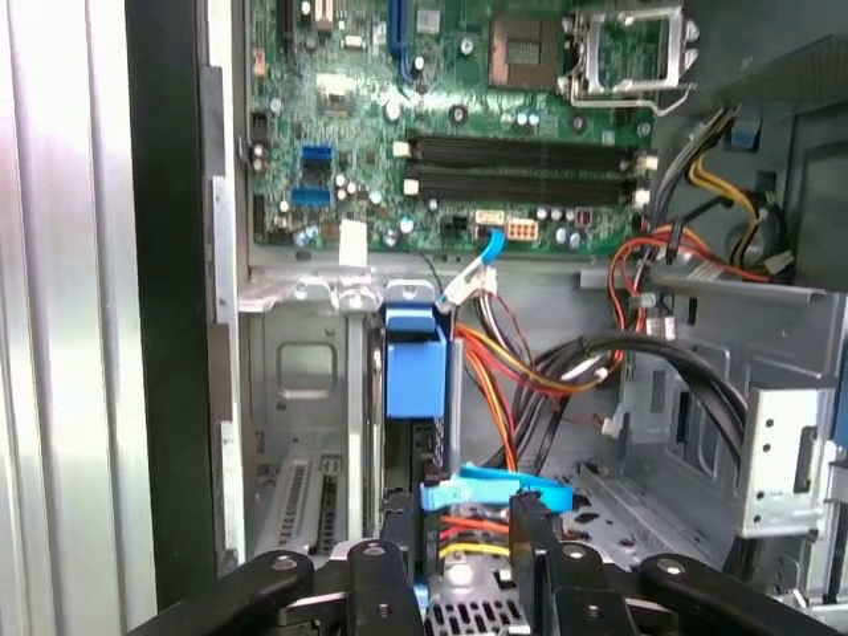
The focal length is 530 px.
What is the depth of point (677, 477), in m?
0.31
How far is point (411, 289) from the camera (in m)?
0.18
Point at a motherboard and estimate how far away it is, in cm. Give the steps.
Pixel: (419, 119)
Opposite edges: (250, 123), (653, 128)
Apparent size = sqrt((653 - 250)^2 + (128 - 123)^2) = 403 px
True size ≈ 24.6 cm
Distance = focal length * true size / apparent size = 530 * 24.6 / 403 = 32.4 cm
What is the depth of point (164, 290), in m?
0.15
